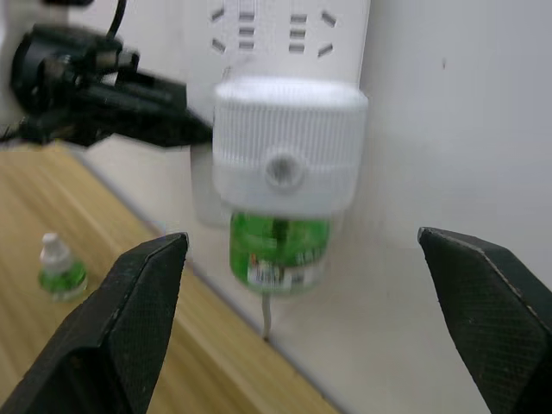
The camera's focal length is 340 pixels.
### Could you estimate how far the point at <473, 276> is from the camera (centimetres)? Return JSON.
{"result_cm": 7.7}

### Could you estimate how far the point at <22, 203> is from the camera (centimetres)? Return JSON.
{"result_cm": 48.9}

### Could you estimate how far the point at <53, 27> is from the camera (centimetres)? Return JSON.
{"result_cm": 15.5}

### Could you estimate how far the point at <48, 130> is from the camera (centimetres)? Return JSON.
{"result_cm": 15.2}

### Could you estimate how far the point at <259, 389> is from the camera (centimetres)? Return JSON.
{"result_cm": 33.8}

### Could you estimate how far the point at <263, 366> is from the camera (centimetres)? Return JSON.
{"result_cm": 35.8}

